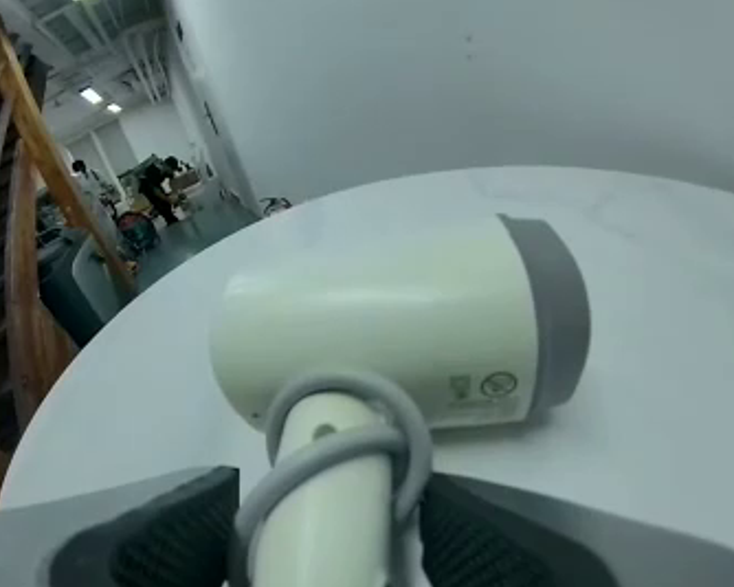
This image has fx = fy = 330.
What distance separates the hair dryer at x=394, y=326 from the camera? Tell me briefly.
Approximately 3.7 inches.

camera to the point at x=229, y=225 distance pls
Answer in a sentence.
The depth is 130.1 inches.

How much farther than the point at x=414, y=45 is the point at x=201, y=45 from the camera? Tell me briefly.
Estimated 54.4 inches.

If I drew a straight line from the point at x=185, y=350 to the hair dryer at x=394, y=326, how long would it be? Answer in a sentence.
My estimate is 7.4 inches.

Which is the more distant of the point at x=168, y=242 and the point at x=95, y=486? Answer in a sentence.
The point at x=168, y=242 is the farther one.

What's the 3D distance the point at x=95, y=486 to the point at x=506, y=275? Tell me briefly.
8.8 inches

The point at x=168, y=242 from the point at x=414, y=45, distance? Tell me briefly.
Somewhere around 149.9 inches.

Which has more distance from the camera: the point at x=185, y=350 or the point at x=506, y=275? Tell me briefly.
The point at x=185, y=350, I'd say.

